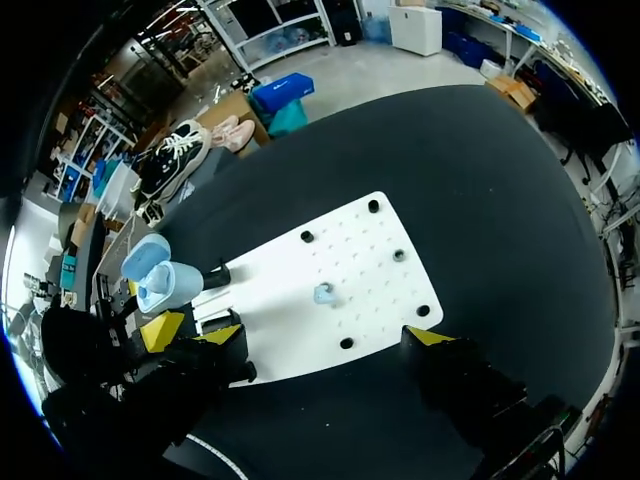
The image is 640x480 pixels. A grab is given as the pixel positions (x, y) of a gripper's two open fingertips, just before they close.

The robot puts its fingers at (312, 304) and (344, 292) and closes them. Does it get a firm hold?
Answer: Yes

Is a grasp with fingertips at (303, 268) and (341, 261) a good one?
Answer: No

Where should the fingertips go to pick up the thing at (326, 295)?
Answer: [[310, 300], [342, 287]]

